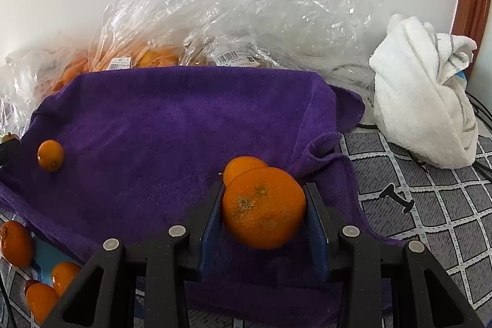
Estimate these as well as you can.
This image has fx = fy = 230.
Q: How much is the width of the large orange at <263, 207>?
A: 1.5 inches.
Q: Camera-to-crumpled white towel at <424, 98> range?
A: 6.3 inches.
Q: Where along the depth axis is the large orange at <263, 207>, counting from the camera?
A: 3.6 inches.
